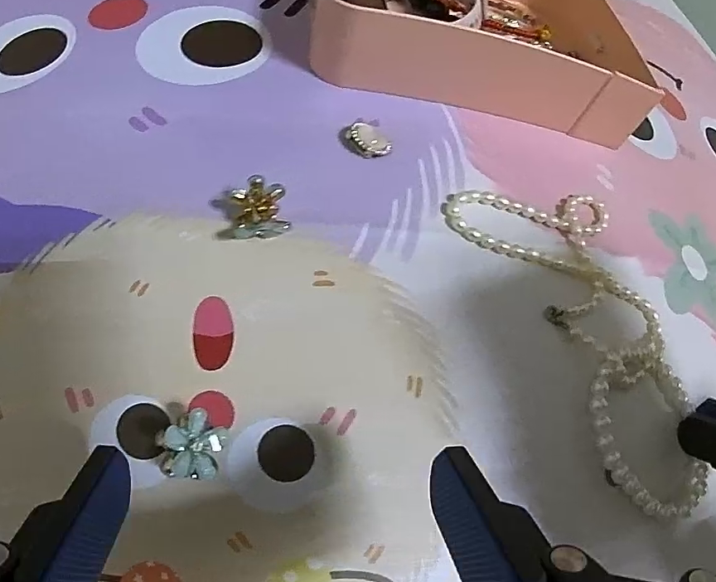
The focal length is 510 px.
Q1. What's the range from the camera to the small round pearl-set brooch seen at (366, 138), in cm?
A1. About 20.7 centimetres.

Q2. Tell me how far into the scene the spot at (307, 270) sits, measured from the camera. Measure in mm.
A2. Somewhere near 180 millimetres.

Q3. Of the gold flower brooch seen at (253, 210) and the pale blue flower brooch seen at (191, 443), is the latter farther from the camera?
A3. No

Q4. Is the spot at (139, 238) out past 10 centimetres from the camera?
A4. Yes

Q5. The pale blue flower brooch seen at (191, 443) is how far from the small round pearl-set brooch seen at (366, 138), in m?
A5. roughly 0.138 metres

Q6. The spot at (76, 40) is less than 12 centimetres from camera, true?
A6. No

